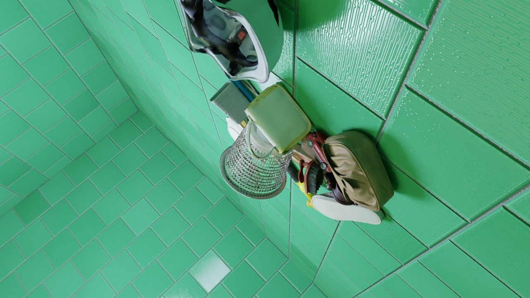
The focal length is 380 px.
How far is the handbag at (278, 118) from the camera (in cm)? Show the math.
Edges: (259, 94), (300, 141)
Actual span parallel to the image plane ≈ 16.5 cm
Span in pixels = √((300 − 259)² + (141 − 94)²) = 62 px
Depth = focal length × actual span / span in pixels = 380 × 16.5 / 62 = 101.1 cm
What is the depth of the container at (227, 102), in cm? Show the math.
Edges: (218, 90), (246, 118)
Actual span parallel to the image plane ≈ 12.8 cm
Span in pixels = √((246 − 218)² + (118 − 90)²) = 40 px
Depth = focal length × actual span / span in pixels = 380 × 12.8 / 40 = 121.6 cm
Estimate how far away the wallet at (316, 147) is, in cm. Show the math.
Edges: (318, 131), (323, 169)
Actual span parallel to the image plane ≈ 11.0 cm
Span in pixels = √((323 − 318)² + (169 − 131)²) = 38 px
Depth = focal length × actual span / span in pixels = 380 × 11.0 / 38 = 110.0 cm
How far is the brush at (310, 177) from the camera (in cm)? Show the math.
Edges: (312, 160), (312, 194)
Actual span parallel to the image plane ≈ 10.2 cm
Span in pixels = 194 − 160 = 34 px
Depth = focal length × actual span / span in pixels = 380 × 10.2 / 34 = 114.0 cm
